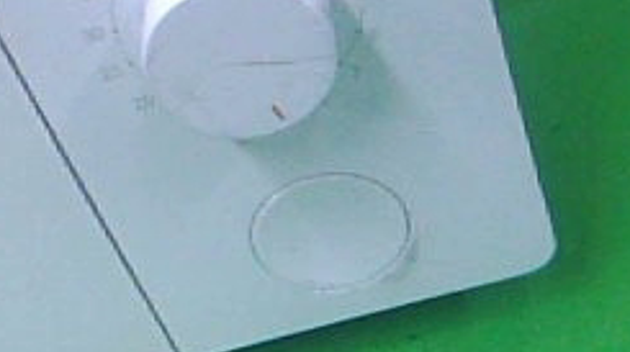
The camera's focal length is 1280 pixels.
(1) open gripper how much for the round button? In cm, please.
Solution: ~3.6 cm
(2) Give me the range from the camera to the round button. In cm, please.
Solution: ~28.6 cm
